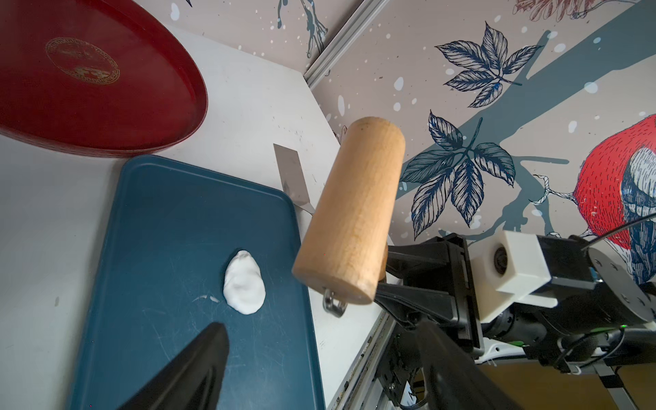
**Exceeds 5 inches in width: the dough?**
No

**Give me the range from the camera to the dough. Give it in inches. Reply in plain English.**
Around 12.5 inches.

